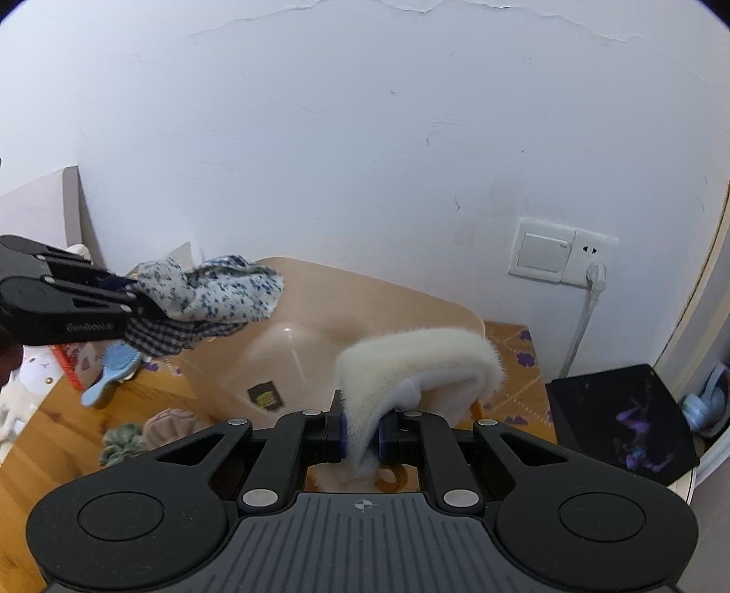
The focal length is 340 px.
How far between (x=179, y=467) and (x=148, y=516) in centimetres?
1.7

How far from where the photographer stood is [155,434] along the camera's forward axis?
0.268 meters

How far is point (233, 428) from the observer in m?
0.082

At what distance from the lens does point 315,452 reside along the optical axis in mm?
90

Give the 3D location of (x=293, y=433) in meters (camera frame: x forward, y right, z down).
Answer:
(0.082, -0.016, 0.029)

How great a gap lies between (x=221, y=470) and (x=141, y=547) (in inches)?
1.14

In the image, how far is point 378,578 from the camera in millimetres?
38

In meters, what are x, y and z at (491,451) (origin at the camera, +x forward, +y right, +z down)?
(0.071, 0.033, 0.031)

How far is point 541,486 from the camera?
0.053 metres

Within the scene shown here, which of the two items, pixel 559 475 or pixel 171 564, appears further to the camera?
pixel 559 475

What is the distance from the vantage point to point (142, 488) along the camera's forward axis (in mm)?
50

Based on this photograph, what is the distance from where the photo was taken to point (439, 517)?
0.050 metres

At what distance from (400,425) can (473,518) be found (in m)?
0.050

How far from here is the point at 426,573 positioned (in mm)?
37

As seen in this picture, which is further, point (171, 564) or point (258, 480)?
point (258, 480)
